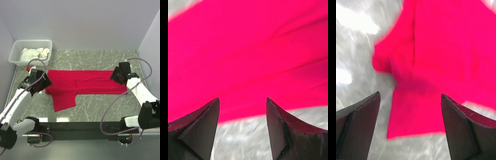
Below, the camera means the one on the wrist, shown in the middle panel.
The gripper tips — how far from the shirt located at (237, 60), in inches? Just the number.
4.6
